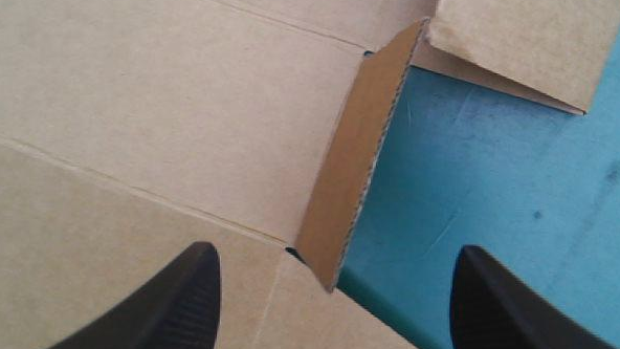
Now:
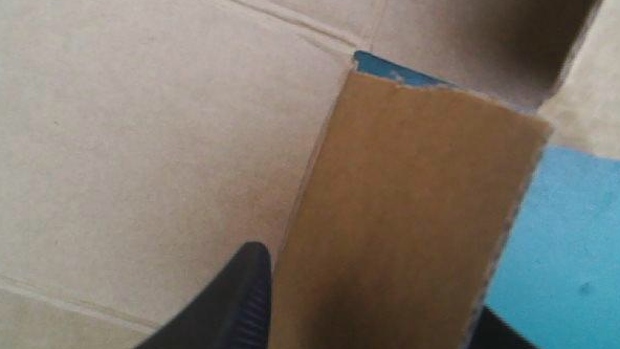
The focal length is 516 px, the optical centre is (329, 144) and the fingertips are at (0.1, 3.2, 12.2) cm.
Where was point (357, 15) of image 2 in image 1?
[365, 30]
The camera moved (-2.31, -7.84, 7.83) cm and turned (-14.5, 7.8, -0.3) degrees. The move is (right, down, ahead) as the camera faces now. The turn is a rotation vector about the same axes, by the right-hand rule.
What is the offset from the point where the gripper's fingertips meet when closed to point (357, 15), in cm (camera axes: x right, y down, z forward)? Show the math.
In image 1: (365, 30)
Lens distortion: small
With the camera's turn undone = (365, 30) rotated by (14.5, -7.8, 0.3) degrees = (295, -119)
Disparity in y = -119 - 15 = -134 px
Pixels from centre = -119 - 144 = -263 px
Depth = (focal length * move down - pixels from centre * move ahead) / disparity = (516 * (-7.84) - (-263) * 7.83) / (-134) = (-4045.44 - (-2059.29)) / (-134) = -1986.15 / (-134) = 14.8 cm
Right of the camera = (x - centre x) * depth / focal length = (357 - 329) * 14.8 / 516 = 0.8 cm
Down from the camera = (y - centre y) * depth / focal length = (15 - 144) * 14.8 / 516 = -3.7 cm
From the fingertips = (right, down, depth) - fingertips = (0.8, -3.7, 14.8) - (0.1, 3.2, 12.2) = (0.7, -6.9, 2.6) cm
Is that point where the fingertips would close? no
